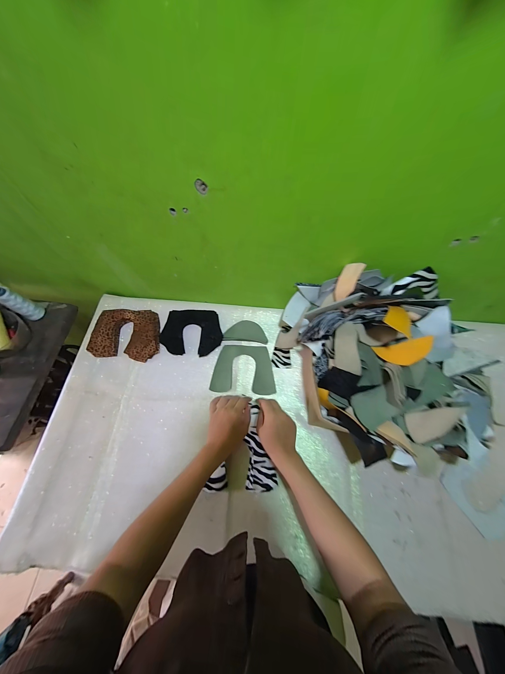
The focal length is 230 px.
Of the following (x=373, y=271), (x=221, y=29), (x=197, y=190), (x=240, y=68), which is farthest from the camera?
(x=373, y=271)

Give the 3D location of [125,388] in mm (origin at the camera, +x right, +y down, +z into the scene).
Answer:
(-317, 129, 568)

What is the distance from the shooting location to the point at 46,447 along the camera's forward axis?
501 millimetres

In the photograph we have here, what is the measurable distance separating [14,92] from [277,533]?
787 mm

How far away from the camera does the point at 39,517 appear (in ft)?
1.51

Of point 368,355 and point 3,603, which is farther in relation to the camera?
point 3,603

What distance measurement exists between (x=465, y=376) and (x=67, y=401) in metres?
0.89

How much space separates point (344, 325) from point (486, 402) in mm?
318

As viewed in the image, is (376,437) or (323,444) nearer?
(376,437)

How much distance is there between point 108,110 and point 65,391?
0.56 meters

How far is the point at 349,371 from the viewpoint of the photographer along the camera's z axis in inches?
17.29

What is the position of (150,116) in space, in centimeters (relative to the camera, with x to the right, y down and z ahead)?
(-12.9, -27.8, 28.8)

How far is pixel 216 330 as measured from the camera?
0.62 metres

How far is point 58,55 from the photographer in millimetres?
250

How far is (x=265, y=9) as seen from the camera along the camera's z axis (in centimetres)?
21.9

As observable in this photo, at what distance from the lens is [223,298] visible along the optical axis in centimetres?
64.6

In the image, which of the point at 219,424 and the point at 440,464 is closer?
the point at 219,424

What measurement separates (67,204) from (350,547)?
72.9cm

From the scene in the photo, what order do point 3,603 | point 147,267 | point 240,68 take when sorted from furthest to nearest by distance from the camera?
point 3,603 > point 147,267 > point 240,68

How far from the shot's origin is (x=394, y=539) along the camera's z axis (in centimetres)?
44.6

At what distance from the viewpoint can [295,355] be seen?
59.9cm

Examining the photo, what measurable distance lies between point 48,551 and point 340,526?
552 mm

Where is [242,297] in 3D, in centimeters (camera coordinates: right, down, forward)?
(-2.8, -10.8, 62.5)
